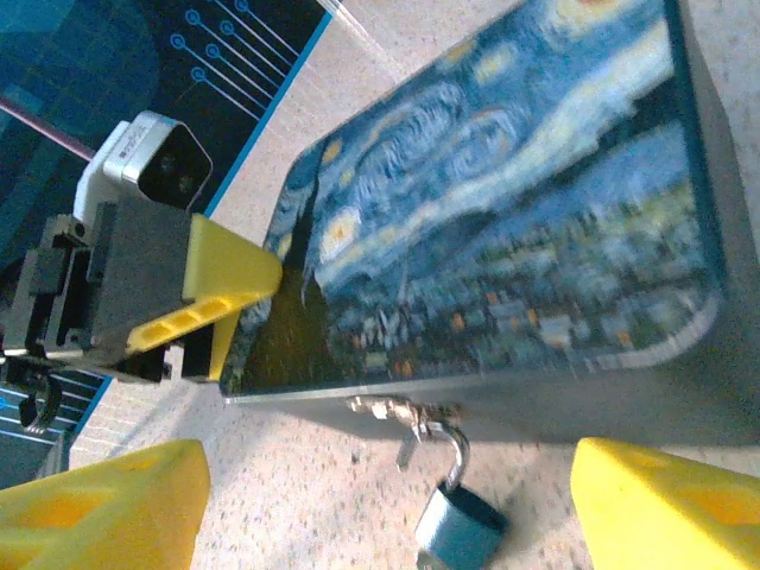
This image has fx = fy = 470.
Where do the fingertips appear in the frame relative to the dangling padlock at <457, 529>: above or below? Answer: above
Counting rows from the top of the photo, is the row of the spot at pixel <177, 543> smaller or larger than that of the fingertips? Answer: larger
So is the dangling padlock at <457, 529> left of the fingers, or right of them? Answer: right
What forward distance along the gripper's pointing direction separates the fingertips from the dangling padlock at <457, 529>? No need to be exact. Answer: 3 cm
